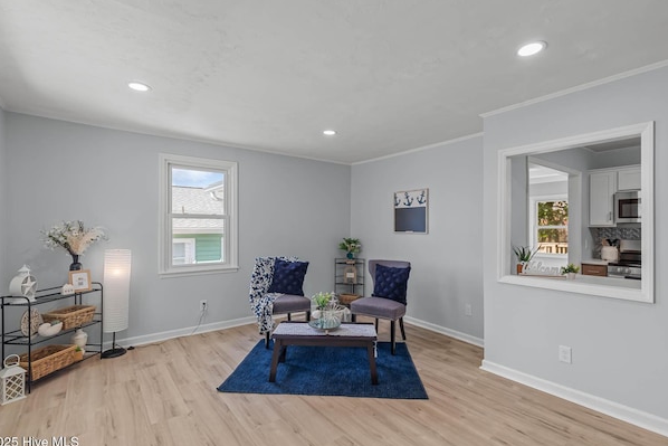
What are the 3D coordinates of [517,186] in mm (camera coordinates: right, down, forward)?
(1894, -379, 3437)

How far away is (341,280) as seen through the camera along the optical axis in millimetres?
5693

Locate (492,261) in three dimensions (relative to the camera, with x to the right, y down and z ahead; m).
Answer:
(1.52, 0.37, 3.21)

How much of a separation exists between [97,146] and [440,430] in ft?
14.1

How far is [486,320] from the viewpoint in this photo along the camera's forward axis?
3246 mm

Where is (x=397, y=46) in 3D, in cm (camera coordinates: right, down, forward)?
(39, -109, 206)

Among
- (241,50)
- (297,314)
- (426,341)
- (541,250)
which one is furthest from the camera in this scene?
(541,250)

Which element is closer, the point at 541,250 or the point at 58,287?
the point at 58,287

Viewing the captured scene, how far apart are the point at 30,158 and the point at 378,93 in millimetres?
3470

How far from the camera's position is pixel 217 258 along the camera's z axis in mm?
4613

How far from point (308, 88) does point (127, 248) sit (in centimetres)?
282

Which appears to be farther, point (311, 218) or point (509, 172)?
point (311, 218)

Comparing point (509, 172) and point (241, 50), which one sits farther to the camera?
point (509, 172)

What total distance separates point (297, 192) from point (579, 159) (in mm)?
3994

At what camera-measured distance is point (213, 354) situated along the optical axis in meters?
3.61

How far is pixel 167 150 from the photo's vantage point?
163 inches

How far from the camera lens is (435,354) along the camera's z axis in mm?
3637

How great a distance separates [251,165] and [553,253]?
5.51 m

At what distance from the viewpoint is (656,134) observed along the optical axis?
7.50 ft

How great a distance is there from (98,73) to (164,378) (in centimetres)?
260

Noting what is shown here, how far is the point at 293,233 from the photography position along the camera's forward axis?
17.1 ft

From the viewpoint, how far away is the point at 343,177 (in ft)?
19.1

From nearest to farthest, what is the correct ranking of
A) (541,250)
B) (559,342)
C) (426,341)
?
1. (559,342)
2. (426,341)
3. (541,250)
